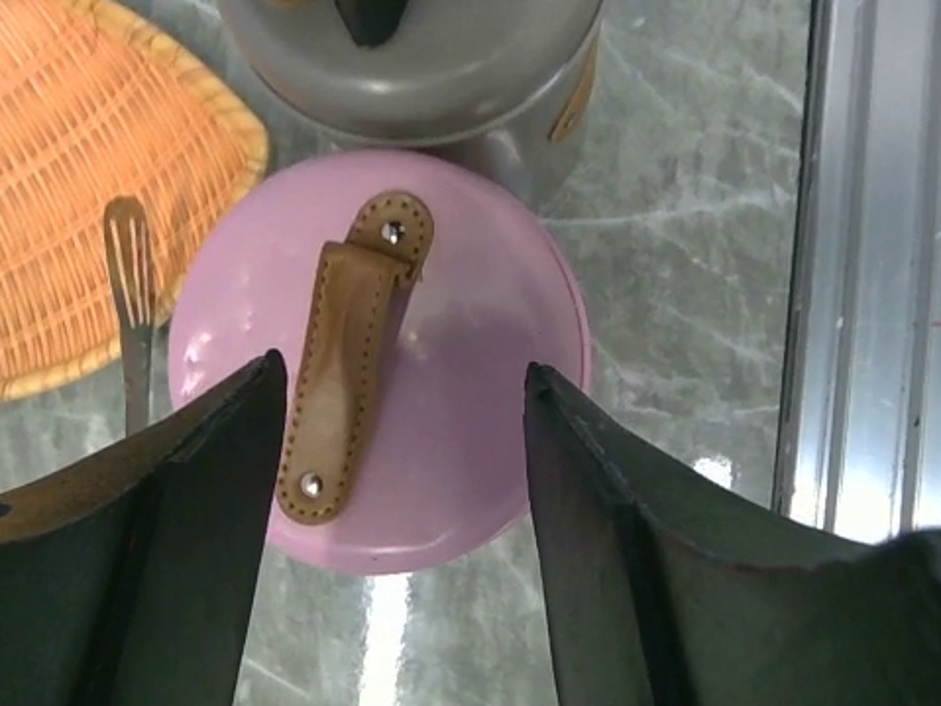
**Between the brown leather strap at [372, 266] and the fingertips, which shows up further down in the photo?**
The fingertips.

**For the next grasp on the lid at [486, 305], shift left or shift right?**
right

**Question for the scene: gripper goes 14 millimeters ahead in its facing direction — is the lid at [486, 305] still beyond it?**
Yes.

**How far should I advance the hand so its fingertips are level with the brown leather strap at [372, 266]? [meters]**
0.032

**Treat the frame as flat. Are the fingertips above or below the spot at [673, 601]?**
Above.

